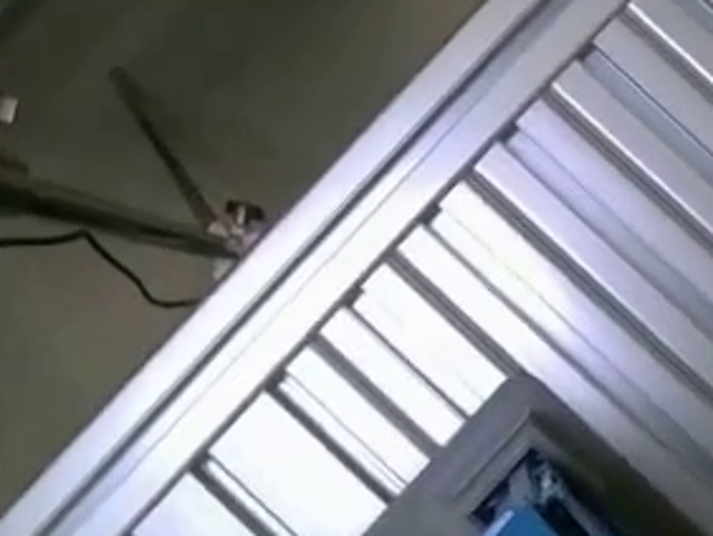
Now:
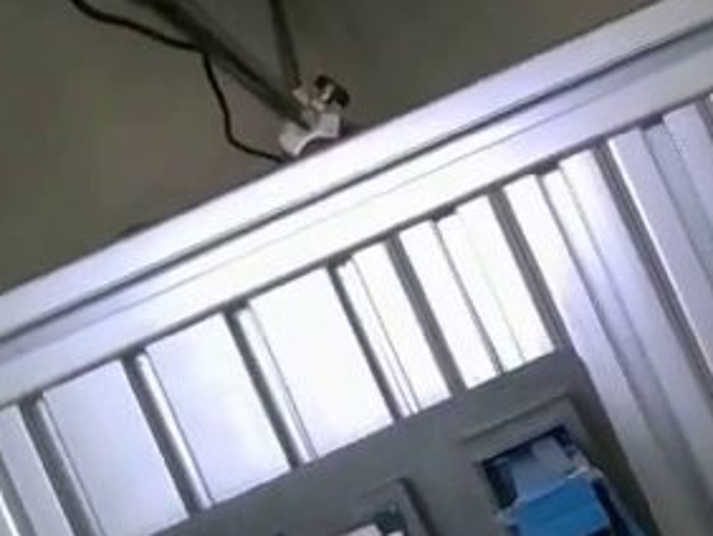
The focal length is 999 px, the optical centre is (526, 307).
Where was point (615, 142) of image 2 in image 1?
[483, 165]
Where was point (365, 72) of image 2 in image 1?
[273, 175]
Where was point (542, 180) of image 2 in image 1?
[431, 227]
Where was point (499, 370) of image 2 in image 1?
[464, 418]
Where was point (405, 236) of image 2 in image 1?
[327, 330]
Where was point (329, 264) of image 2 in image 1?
[269, 385]
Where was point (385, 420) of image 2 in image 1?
[379, 508]
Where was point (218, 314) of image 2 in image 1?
[187, 473]
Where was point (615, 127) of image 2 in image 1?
[478, 150]
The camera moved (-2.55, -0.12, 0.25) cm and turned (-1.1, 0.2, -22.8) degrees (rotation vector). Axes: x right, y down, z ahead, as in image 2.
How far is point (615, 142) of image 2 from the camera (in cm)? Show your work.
Match in image 1: (483, 165)
Lens distortion: small
With the camera's turn undone = (483, 165) rotated by (1.1, -0.2, 22.8) degrees = (542, 140)
Shift in x = 542 - 615 = -73 px
Pixels from centre = 542 - 526 = 16 px
Depth = (focal length · move right - pixels from centre · move ahead) / shift = (999 · (-2.55) - 16 · 0.25) / (-73) = (-2547.45 - 4) / (-73) = -2551.45 / (-73) = 35.0 cm
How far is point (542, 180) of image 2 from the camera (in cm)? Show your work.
Match in image 1: (431, 227)
Lens distortion: small
With the camera's turn undone = (431, 227) rotated by (1.1, -0.2, 22.8) degrees = (470, 177)
Shift in x = 470 - 542 = -72 px
Pixels from centre = 470 - 526 = -56 px
Depth = (focal length · move right - pixels from centre · move ahead) / shift = (999 · (-2.55) - (-56) · 0.25) / (-72) = (-2547.45 - (-14)) / (-72) = -2533.45 / (-72) = 35.2 cm
